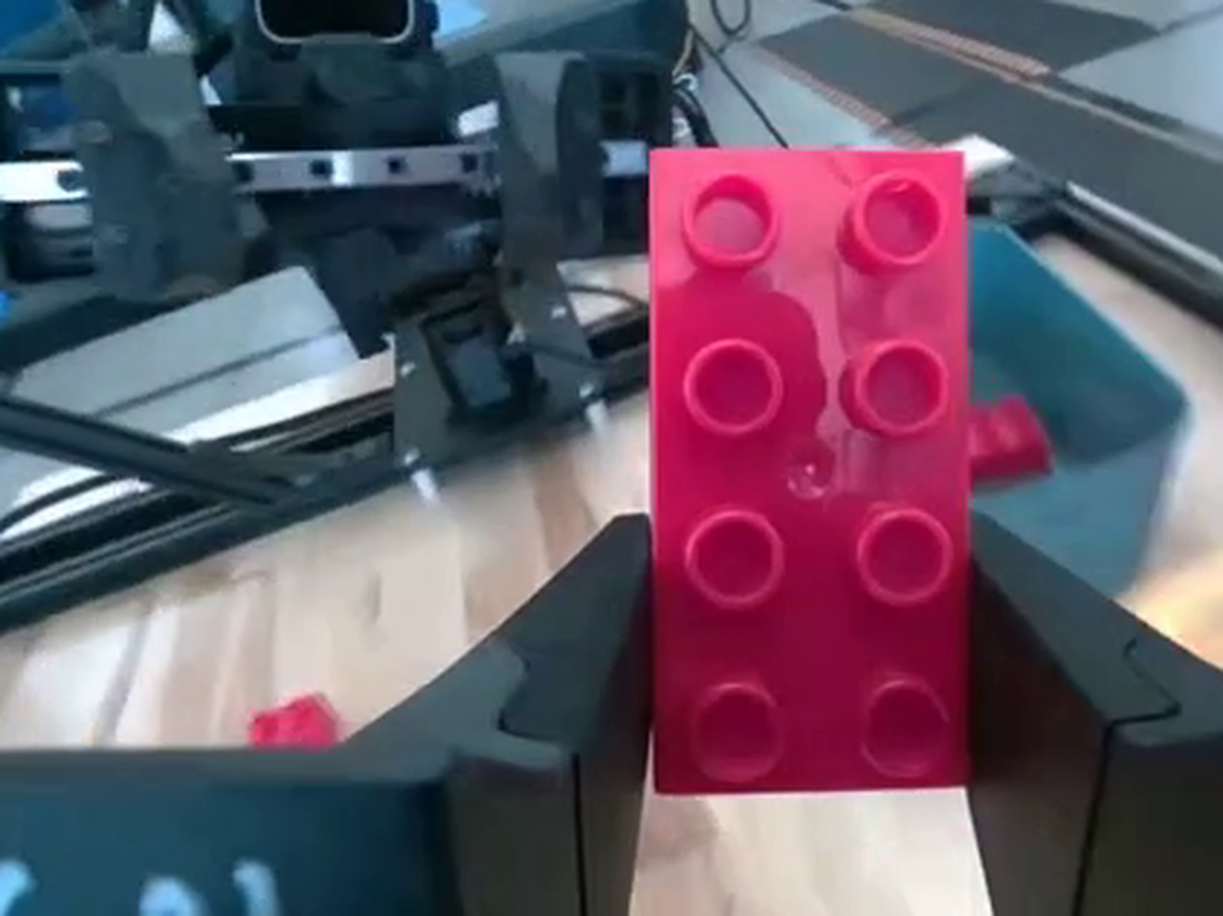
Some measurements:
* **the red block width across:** 3.2 cm
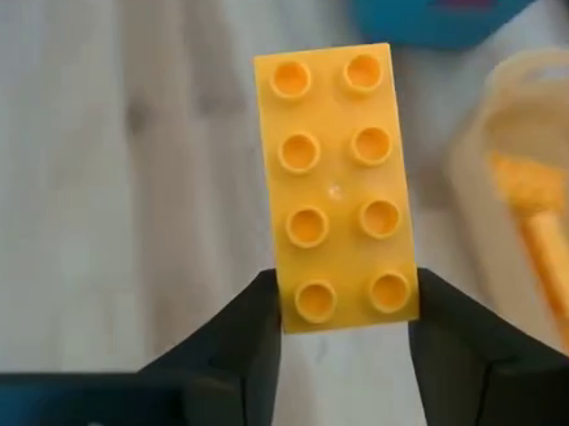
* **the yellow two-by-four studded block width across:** 3.0 cm
